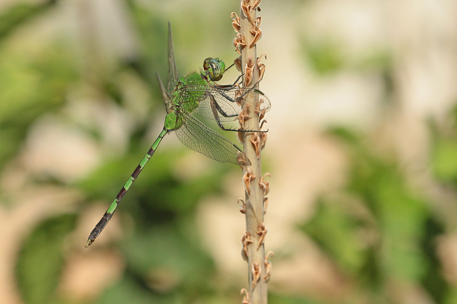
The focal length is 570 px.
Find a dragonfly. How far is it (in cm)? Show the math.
Position in the image: (189, 126)
Opposite edges: (86, 247), (238, 77)
Size in the image = √((238 - 86)² + (247 - 77)²) = 228 px
Actual size ≈ 5.9 cm
Depth = focal length × actual size / size in the image = 570 × 5.9 / 228 = 14.8 cm
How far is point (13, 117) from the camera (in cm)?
18.8
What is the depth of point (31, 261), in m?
0.201
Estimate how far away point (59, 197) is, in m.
0.212
